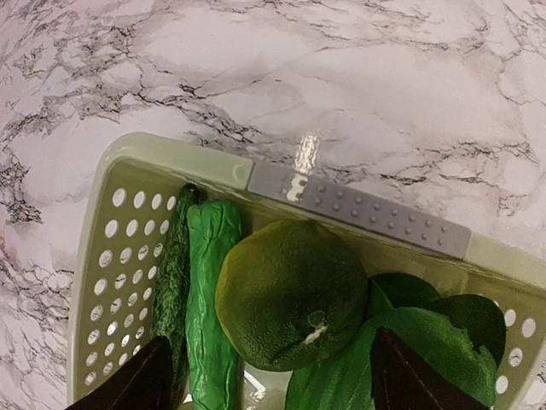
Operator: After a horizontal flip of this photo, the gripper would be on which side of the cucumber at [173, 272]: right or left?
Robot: left
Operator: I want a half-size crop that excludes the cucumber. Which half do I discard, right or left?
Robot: left
